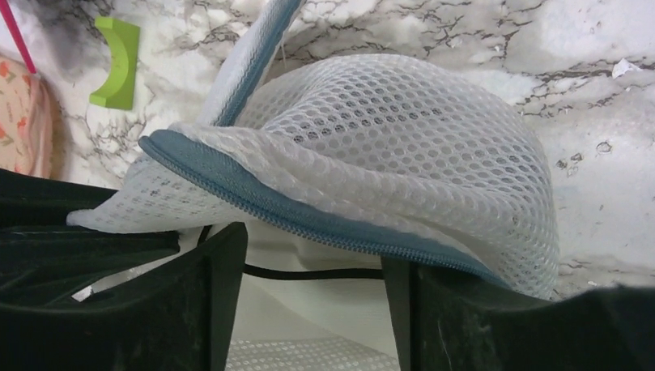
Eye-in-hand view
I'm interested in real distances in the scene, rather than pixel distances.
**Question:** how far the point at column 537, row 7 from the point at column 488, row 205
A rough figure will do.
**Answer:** ~14 cm

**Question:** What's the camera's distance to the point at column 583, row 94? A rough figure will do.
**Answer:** ~17 cm

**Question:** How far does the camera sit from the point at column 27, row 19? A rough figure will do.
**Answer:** ~39 cm

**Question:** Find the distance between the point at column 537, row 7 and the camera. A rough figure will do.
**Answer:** ~18 cm

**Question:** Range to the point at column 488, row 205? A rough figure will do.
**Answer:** ~10 cm

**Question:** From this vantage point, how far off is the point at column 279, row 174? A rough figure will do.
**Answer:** ~8 cm

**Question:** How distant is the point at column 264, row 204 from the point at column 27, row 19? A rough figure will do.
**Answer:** ~49 cm

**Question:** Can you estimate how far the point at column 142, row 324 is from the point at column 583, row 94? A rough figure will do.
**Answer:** ~21 cm

